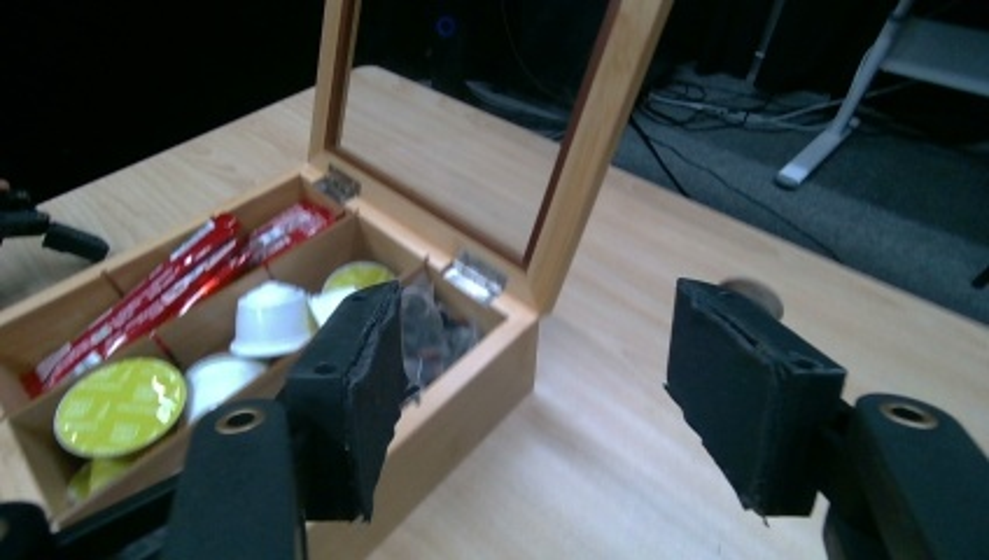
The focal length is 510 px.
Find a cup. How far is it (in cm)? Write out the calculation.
Location: (274, 332)
Edge pixels: (235, 315), (309, 325)
Size in the image = √((309 − 235)² + (325 − 315)²) = 75 px
True size ≈ 4.1 cm
Depth = focal length × true size / size in the image = 510 × 4.1 / 75 = 27.9 cm
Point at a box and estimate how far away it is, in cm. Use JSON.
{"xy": [465, 213], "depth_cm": 31.4}
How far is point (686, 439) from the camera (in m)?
0.306
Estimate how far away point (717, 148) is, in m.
1.688
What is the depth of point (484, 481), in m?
0.290
